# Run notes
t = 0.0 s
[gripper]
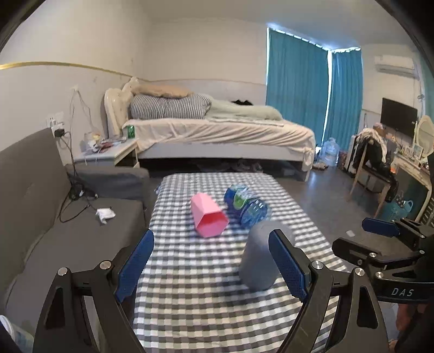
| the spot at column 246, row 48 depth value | 2.25 m. |
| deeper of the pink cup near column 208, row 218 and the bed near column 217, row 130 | The bed. |
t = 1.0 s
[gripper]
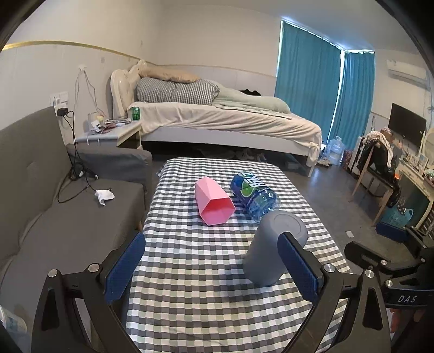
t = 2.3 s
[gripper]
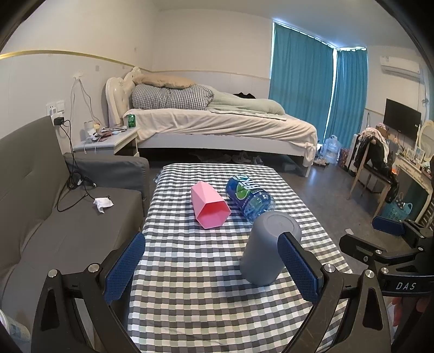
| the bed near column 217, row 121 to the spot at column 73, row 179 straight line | 1.23 m. |
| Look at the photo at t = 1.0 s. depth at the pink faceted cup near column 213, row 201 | 0.29 m. |
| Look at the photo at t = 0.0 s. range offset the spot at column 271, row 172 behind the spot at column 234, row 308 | 1.69 m. |
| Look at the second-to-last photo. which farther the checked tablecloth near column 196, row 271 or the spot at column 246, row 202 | The spot at column 246, row 202. |
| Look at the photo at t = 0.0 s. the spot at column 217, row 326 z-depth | 0.17 m. |
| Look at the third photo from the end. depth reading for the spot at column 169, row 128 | 1.43 m. |
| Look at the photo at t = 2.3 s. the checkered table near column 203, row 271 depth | 0.24 m. |
